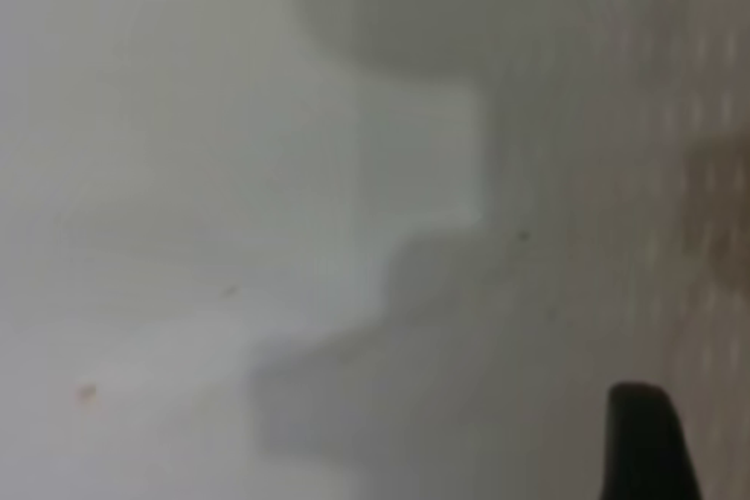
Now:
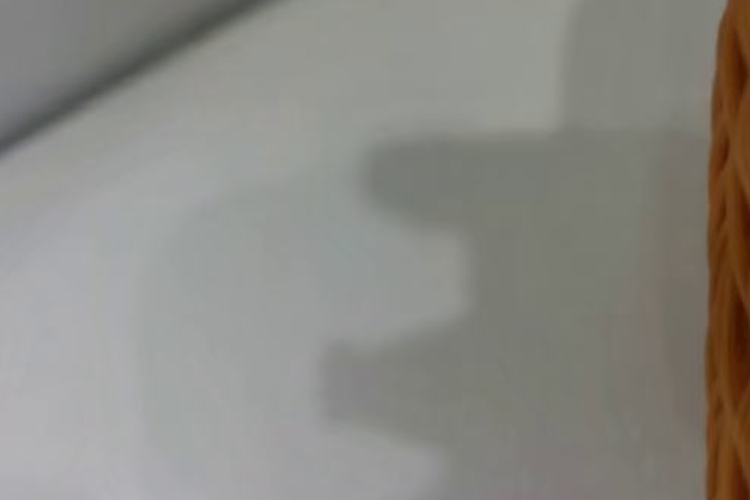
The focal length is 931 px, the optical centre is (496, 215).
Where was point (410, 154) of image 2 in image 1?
out of view
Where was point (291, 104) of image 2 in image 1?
out of view
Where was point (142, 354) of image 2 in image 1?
out of view
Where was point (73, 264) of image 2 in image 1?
out of view
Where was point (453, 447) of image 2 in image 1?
[411, 246]
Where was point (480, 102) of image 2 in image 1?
out of view
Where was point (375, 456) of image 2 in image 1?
[285, 242]
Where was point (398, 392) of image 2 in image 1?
[334, 147]
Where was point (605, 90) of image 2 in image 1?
out of view
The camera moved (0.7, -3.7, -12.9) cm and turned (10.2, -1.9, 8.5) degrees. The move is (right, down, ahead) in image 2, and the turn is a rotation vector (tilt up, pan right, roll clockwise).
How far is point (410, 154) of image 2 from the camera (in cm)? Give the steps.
Same point in image 1: out of view, so can't triangulate
Depth ≈ 33.7 cm
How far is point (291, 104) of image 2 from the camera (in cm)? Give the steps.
Same point in image 1: out of view, so can't triangulate
Depth ≈ 34.1 cm
